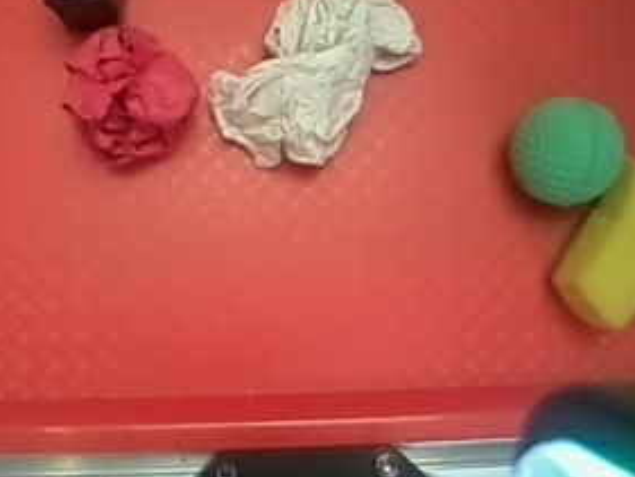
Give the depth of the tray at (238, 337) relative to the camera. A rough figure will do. 0.29 meters
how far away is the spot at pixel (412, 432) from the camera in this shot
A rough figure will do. 0.28 meters
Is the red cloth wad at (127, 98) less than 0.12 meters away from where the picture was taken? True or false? False
